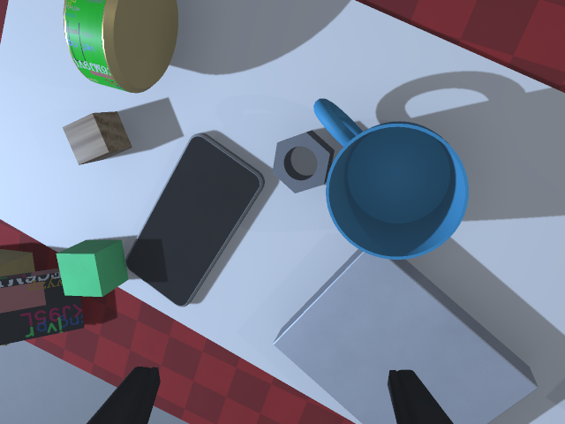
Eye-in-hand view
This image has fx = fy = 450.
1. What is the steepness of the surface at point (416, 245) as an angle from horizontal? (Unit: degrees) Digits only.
89
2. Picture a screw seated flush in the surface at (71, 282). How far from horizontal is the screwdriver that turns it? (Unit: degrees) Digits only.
90
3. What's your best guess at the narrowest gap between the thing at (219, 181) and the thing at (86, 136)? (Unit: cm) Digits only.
4
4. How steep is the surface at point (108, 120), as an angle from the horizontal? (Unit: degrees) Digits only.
90
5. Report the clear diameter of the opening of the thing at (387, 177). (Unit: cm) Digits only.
8
